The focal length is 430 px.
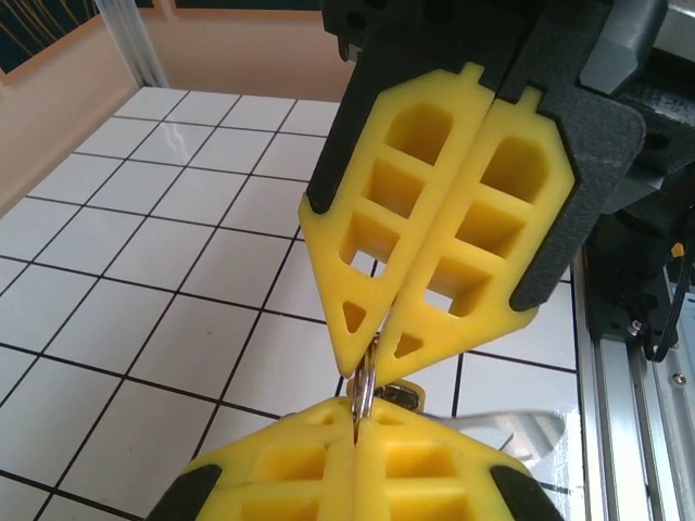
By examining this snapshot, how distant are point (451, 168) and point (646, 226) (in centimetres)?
36.8

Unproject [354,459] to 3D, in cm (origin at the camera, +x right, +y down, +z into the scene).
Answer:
(0.1, 3.0, 6.6)

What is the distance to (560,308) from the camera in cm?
41.4

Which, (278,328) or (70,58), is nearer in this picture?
(278,328)

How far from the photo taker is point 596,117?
76mm

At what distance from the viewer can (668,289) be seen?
0.413m

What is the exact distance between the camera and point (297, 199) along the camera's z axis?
1.778 feet

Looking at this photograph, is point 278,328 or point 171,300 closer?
point 278,328

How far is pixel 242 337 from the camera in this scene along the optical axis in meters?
0.420

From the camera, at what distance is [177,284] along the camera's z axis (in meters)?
0.468

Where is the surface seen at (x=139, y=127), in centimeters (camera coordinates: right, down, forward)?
(-32.7, -21.5, 67.8)

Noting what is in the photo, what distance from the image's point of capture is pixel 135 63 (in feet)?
2.556

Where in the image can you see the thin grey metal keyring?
(369, 378)

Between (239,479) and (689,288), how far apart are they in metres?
0.498

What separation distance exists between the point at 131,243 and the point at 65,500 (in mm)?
278

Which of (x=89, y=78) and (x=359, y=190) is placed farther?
(x=89, y=78)

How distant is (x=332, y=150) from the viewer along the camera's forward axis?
8.5cm

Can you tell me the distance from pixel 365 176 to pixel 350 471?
52 millimetres
